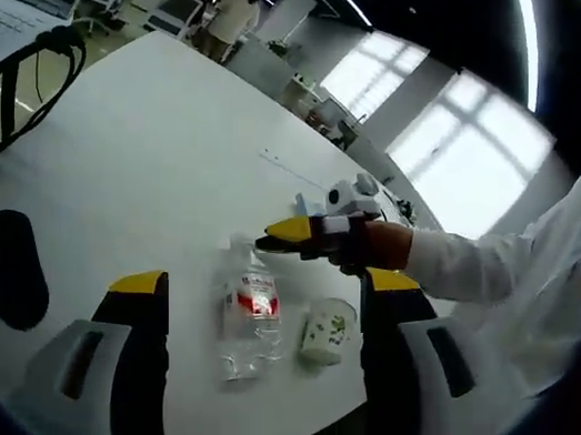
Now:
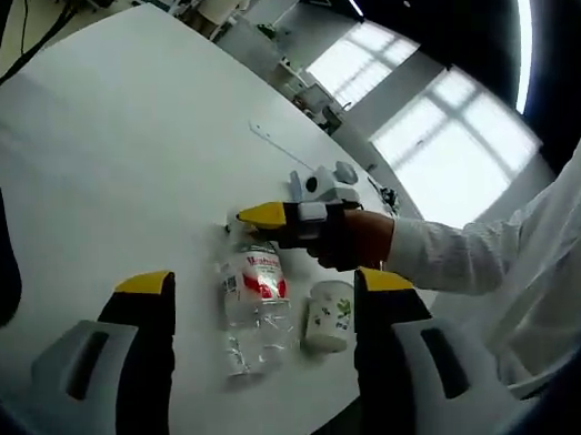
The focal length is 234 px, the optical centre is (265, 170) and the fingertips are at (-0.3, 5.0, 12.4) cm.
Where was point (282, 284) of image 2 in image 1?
[274, 301]
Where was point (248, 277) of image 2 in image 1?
[242, 296]
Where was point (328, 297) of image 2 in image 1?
[323, 314]
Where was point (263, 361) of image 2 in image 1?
[254, 369]
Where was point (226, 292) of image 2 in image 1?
[224, 308]
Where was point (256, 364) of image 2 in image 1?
[247, 371]
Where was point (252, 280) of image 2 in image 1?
[246, 298]
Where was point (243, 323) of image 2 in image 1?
[239, 335]
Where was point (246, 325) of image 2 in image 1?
[241, 337]
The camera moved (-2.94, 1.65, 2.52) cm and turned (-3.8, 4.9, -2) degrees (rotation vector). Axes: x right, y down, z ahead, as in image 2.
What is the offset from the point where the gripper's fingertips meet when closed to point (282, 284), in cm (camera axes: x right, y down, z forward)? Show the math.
In image 1: (274, 301)
Lens distortion: large, but it has little effect on this depth
With the camera's turn undone = (274, 301) rotated by (3.8, -4.9, 2) degrees = (250, 281)
Parallax in x = 250 − 282 = -32 px
Pixels from centre = 250 − 265 = -15 px
Depth = (focal length × move right − pixels from centre × move ahead) / parallax = (234 × (-2.94) − (-15) × 2.52) / (-32) = (-687.96 − (-37.8)) / (-32) = -650.16 / (-32) = 20.3 cm
Right of the camera ≈ 1.7 cm
Down from the camera ≈ 10.7 cm
From the fingertips = (right, down, depth) − fingertips = (1.7, 10.7, 20.3) − (-0.3, 5.0, 12.4) = (2.0, 5.7, 7.9) cm
Between the fingers? no
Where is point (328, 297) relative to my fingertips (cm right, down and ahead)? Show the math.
In image 1: (323, 314)
Lens distortion: large, but it has little effect on this depth
With the camera's turn undone = (323, 314) rotated by (3.8, -4.9, 2) degrees = (296, 293)
Parallax in x = 296 − 328 = -32 px
Pixels from centre = 296 − 265 = 31 px
Depth = (focal length × move right − pixels from centre × move ahead) / parallax = (234 × (-2.94) − 31 × 2.52) / (-32) = (-687.96 − 78.12) / (-32) = -766.08 / (-32) = 23.9 cm
Right of the camera ≈ 7.4 cm
Down from the camera ≈ 15.0 cm
From the fingertips = (right, down, depth) − fingertips = (7.4, 15.0, 23.9) − (-0.3, 5.0, 12.4) = (7.7, 10.0, 11.5) cm
Between the fingers? no
